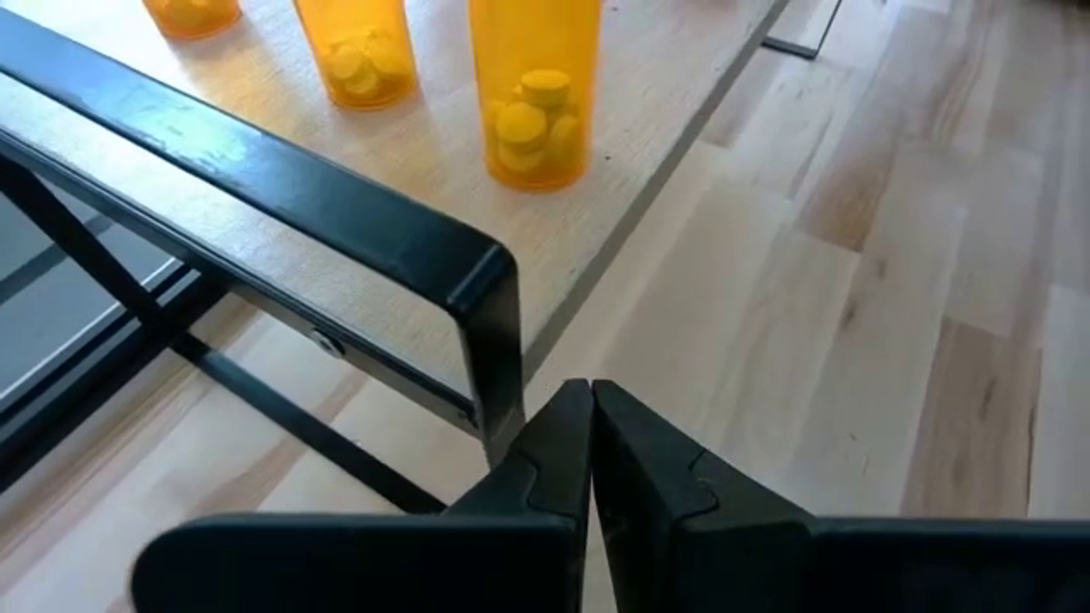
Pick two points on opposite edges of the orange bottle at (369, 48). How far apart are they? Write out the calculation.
Actual span ≈ 2.1 cm
Edge pixels: (315, 58), (409, 41)
Span in the image = √((409 - 315)² + (58 - 41)²) = 96 px
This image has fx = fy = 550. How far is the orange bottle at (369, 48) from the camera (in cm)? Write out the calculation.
Depth = focal length × actual span / span in the image = 550 × 2.1 / 96 = 12.0 cm
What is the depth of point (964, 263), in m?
0.295
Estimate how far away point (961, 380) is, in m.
0.256
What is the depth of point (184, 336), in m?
0.270
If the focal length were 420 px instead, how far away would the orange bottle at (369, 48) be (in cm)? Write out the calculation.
Depth = focal length × actual span / span in the image = 420 × 2.1 / 96 = 9.2 cm
